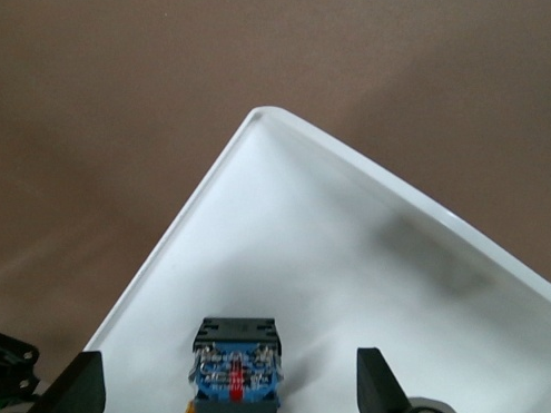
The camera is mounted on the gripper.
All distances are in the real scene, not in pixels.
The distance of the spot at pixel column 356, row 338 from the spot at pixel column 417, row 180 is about 16.4 cm.
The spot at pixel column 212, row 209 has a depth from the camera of 19.4 cm.
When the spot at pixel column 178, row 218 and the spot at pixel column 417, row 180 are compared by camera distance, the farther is the spot at pixel column 417, row 180.
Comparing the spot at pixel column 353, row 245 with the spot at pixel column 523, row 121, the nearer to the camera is the spot at pixel column 353, row 245.
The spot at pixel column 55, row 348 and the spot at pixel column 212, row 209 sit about 24.0 cm from each other.
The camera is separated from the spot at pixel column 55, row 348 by 34.2 cm.
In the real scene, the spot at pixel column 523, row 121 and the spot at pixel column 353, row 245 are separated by 21.7 cm, point to point.
